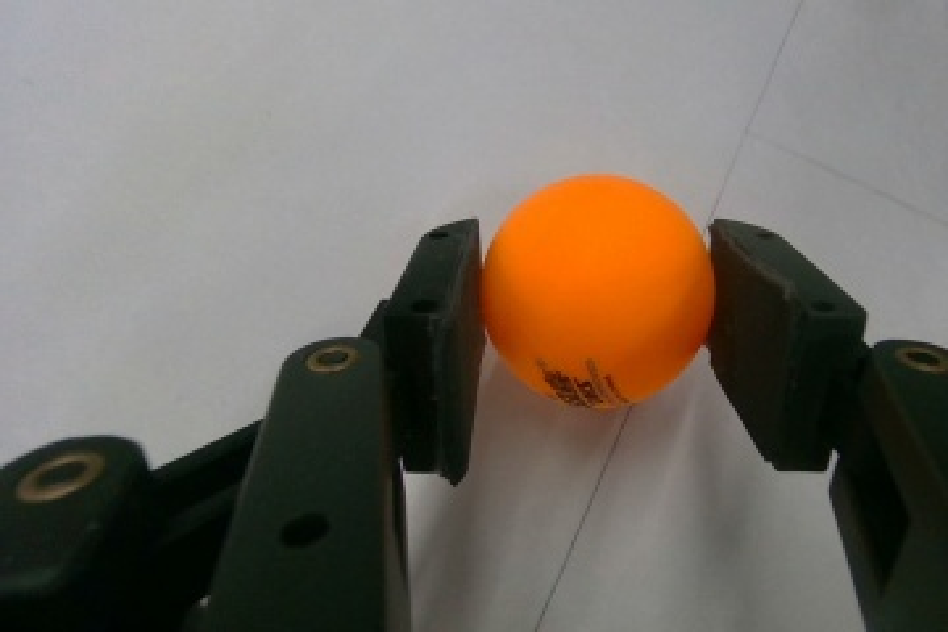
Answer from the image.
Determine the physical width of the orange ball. About 3.6 centimeters.
